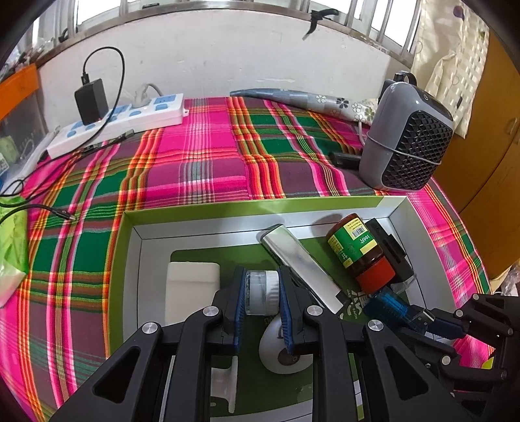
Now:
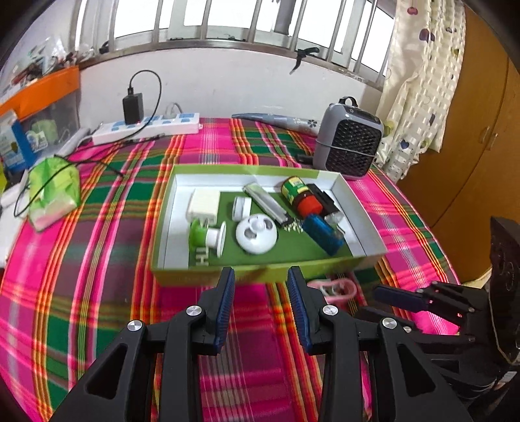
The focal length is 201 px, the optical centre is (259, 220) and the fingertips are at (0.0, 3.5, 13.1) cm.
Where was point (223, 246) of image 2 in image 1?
[236, 388]
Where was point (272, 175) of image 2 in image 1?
[310, 210]
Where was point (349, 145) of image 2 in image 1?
[417, 149]
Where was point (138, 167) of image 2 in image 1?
[91, 197]
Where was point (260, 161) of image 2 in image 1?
[282, 171]
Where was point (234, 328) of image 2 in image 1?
out of view
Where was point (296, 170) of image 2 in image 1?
[347, 197]
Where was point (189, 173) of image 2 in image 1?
[159, 222]
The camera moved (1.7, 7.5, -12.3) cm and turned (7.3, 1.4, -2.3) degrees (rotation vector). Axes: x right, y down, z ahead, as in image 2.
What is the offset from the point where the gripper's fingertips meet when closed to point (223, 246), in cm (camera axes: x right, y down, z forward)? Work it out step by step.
Match in image 1: (236, 388)
Lens distortion: too large to triangulate
Depth: about 19.0 cm
Right of the camera = (x - centre x) * depth / focal length = (223 - 259) * 19.0 / 201 = -3.4 cm
Down from the camera = (y - centre y) * depth / focal length = (246 - 220) * 19.0 / 201 = 2.5 cm
From the fingertips = (right, down, depth) - fingertips = (-3.4, 2.5, 19.0) - (0.0, 3.5, 13.1) = (-3.4, -1.0, 5.9) cm
Is that point where the fingertips would close? no
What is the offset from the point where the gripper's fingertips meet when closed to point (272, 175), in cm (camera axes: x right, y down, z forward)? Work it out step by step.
Match in image 1: (310, 210)
Lens distortion: small
Without the rotation = (310, 210) rotated by (-7.3, -1.4, 2.3) degrees = (305, 238)
Parallax in y = 238 - 175 = 63 px
Pixels from centre = 238 - 220 = 18 px
Depth = (focal length * move down - pixels from centre * move ahead) / parallax = (201 * 7.5 - 18 * (-12.3)) / 63 = (1507.5 - (-221.4)) / 63 = 1728.9 / 63 = 27.4 cm
Right of the camera: about 1.9 cm
Down from the camera: about -6.4 cm
From the fingertips = (right, down, depth) - fingertips = (1.9, -6.4, 27.4) - (0.0, 3.5, 13.1) = (1.9, -9.9, 14.3) cm
Is that point where the fingertips would close? no
